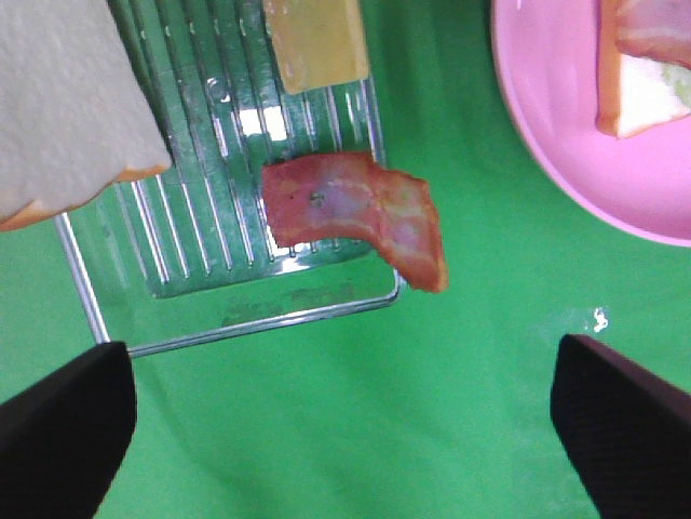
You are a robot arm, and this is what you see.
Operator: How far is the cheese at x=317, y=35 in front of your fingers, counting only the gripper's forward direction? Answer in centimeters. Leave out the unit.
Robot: 13.8
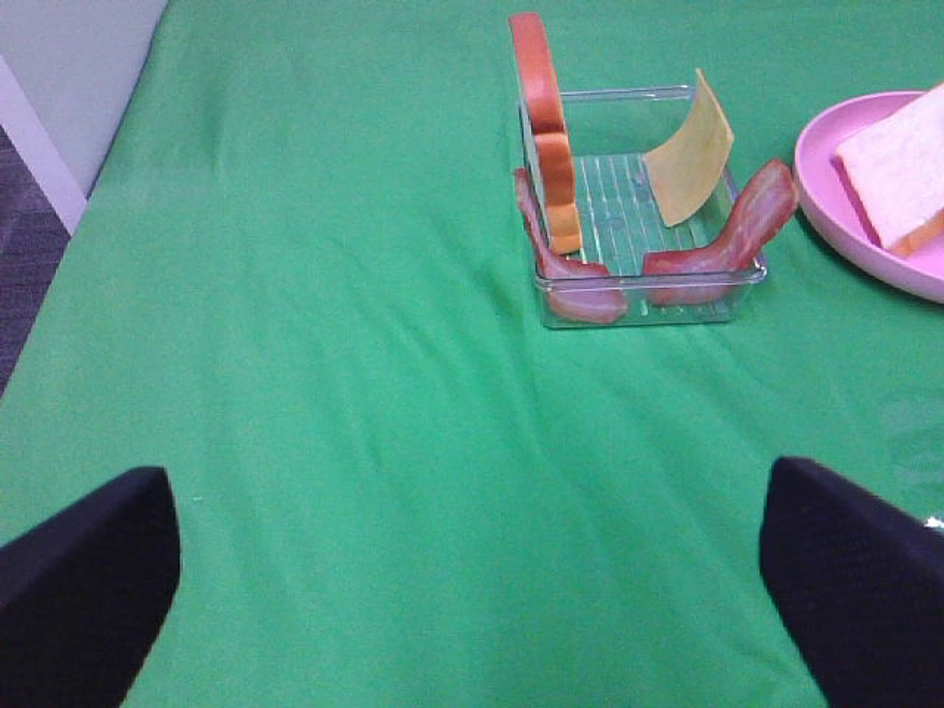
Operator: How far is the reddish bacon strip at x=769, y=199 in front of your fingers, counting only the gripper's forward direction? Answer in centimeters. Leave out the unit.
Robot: 31.3
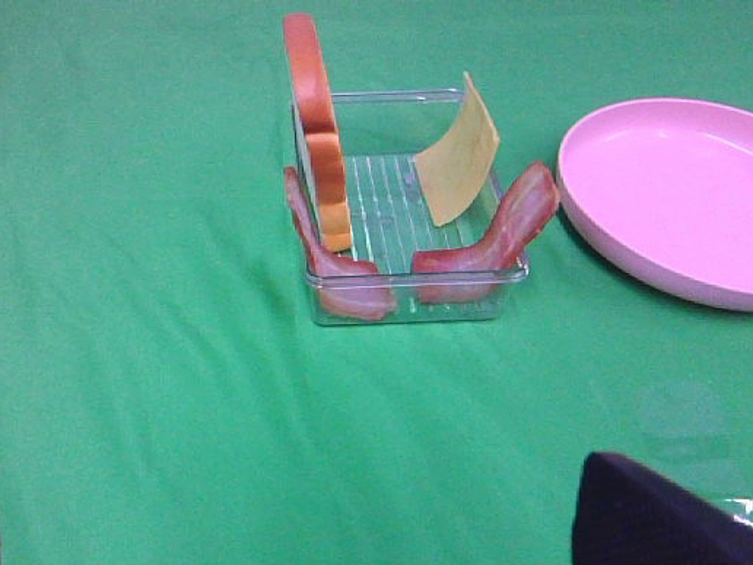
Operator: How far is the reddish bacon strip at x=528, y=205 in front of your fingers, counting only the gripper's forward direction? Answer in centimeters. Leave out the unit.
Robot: 32.1
